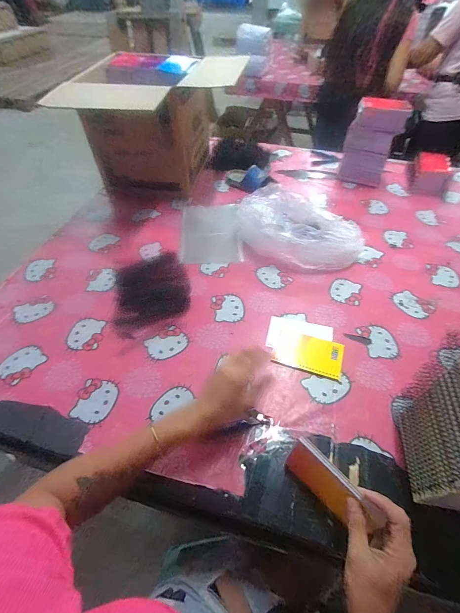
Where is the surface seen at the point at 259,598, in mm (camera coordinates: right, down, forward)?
(49, 484, 482)

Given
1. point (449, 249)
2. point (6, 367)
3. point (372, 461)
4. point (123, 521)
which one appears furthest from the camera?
point (123, 521)

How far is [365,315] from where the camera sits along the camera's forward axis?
65.1cm

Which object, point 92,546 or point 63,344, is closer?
point 63,344

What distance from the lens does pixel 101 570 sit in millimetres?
1030

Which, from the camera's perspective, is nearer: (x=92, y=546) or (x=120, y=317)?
(x=120, y=317)

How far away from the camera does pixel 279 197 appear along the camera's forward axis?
0.800 m

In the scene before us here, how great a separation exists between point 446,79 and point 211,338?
71.91 inches

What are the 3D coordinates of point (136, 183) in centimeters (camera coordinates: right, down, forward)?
(-29.2, -38.2, 93.3)

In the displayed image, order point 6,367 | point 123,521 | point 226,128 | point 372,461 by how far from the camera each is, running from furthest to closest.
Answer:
point 226,128, point 123,521, point 6,367, point 372,461

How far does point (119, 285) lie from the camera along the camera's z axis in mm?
708

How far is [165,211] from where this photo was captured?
0.916m

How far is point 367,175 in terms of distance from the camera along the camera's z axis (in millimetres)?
1026

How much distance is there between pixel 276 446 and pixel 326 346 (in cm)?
22.5

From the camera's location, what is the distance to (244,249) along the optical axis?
78.7cm

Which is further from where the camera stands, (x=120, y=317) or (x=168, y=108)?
(x=168, y=108)

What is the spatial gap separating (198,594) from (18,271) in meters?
0.796

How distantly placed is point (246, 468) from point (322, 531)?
0.131 metres

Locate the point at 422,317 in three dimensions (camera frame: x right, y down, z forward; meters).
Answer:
(0.422, 0.024, 0.645)

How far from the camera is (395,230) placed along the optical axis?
2.768ft

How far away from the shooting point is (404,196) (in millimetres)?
983

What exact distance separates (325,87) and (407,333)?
1756 millimetres

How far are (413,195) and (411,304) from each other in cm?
52.2
